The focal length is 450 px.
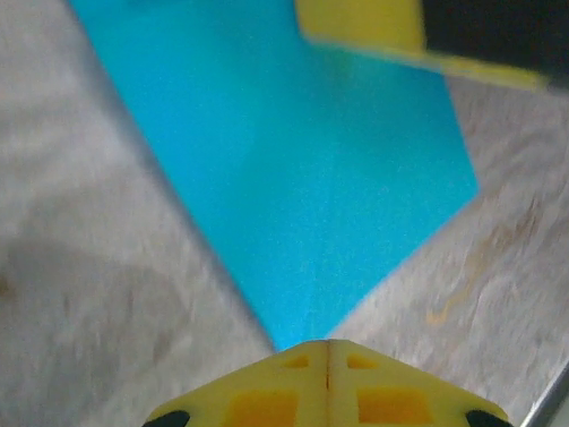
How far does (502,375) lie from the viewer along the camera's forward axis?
17.7 centimetres

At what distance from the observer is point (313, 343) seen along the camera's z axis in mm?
88

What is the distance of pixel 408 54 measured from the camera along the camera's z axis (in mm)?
89

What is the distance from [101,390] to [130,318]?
1.6 cm

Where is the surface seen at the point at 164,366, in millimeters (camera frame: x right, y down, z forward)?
(-28, 36, 107)

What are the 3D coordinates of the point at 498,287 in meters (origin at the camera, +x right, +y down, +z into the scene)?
(0.085, 0.029, 0.170)

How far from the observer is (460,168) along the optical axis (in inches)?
6.02

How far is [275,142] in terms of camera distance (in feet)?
0.38

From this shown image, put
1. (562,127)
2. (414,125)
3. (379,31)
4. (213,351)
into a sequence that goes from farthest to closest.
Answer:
(562,127)
(414,125)
(213,351)
(379,31)

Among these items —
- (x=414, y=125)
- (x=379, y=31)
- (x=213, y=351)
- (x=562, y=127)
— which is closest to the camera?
(x=379, y=31)

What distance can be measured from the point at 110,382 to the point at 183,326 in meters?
0.02

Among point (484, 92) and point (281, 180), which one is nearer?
point (281, 180)

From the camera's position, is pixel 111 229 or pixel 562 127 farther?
pixel 562 127

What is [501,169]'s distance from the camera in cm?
16.5

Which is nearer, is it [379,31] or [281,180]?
[379,31]

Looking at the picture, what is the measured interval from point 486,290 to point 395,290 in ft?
0.16

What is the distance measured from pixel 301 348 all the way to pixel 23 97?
0.236 ft

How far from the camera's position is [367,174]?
0.433 feet

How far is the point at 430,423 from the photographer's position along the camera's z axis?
2.43 inches

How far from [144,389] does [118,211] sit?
0.04m

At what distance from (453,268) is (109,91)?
12.3cm

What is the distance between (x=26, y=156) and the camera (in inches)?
3.52

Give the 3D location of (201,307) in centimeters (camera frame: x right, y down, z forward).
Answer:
(-2.0, 2.3, 11.0)
